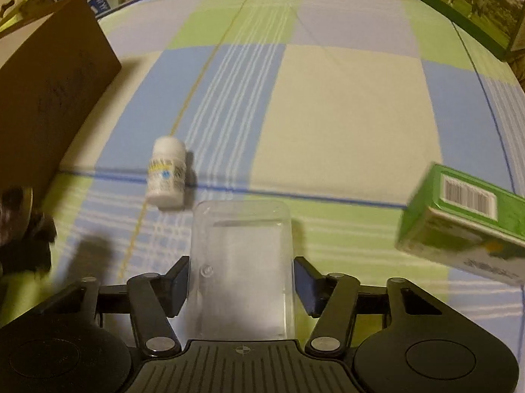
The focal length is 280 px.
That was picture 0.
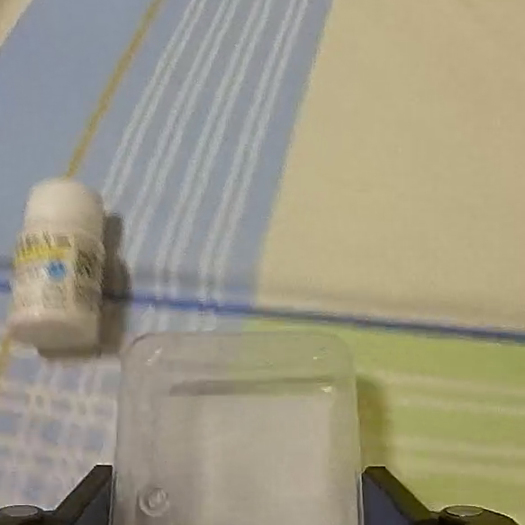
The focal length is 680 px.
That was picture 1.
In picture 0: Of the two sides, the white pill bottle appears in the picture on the left.
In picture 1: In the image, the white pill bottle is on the left.
